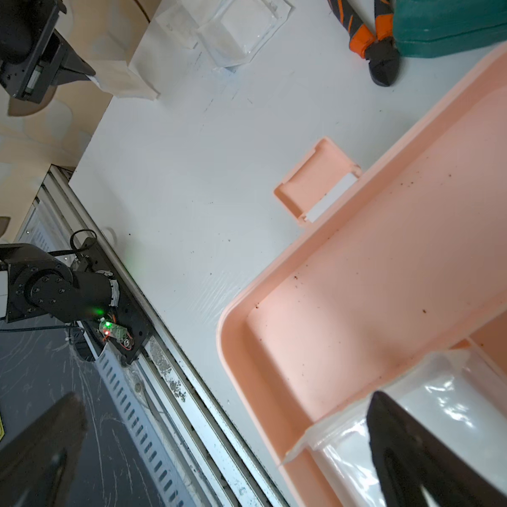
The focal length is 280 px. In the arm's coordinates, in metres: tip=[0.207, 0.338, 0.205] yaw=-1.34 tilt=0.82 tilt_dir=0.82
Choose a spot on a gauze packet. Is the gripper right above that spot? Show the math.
Gauze packet: pixel (466, 421)
Where the gripper would land: (299, 365)
Offset right in the image ≈ 0.077 m
Offset up in the image ≈ -0.015 m
Image right, in the arm's axes = (cos(yaw), sin(yaw)) = (cos(-1.34), sin(-1.34)) = (0.229, -0.973)
Image up, in the arm's axes = (-sin(yaw), cos(yaw)) = (0.973, 0.229)
Move = offset right × image right + offset up × image up = 0.077 × (0.229, -0.973) + (-0.015) × (0.973, 0.229) = (0.003, -0.078) m
Goal = tip + move = (0.207, 0.338) + (0.003, -0.078) = (0.210, 0.260) m
Distance to move = √(0.003² + (-0.078)²) = 0.078 m
Lined up (within 0.02 m)? 0.078 ≥ 0.02, so no
